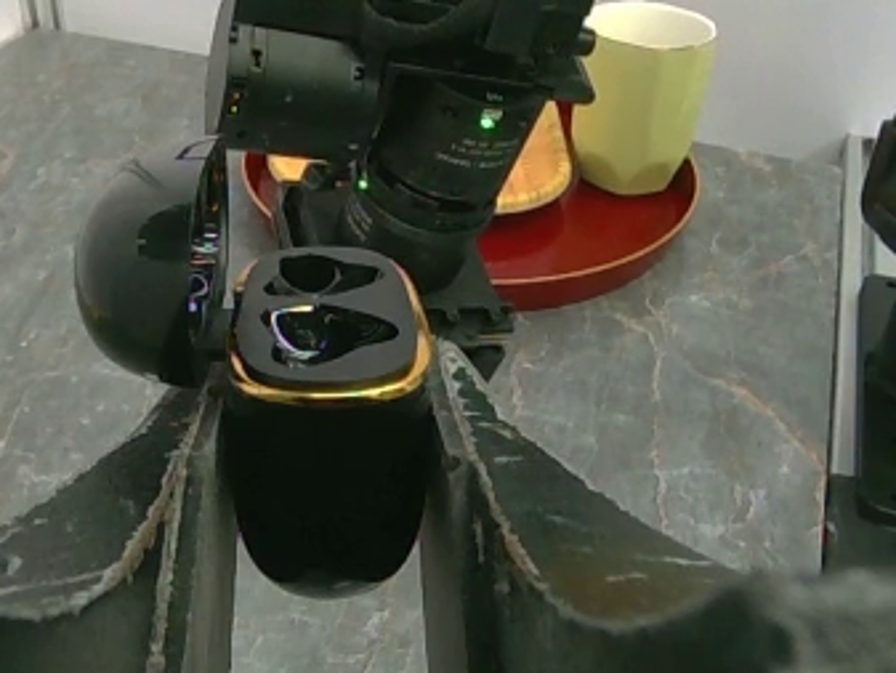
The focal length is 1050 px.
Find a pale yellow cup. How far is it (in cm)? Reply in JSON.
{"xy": [655, 49], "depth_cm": 62.9}
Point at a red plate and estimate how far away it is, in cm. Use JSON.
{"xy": [559, 254], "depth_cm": 64.0}
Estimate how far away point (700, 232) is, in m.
0.667
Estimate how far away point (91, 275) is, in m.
0.127
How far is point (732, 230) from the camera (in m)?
0.670
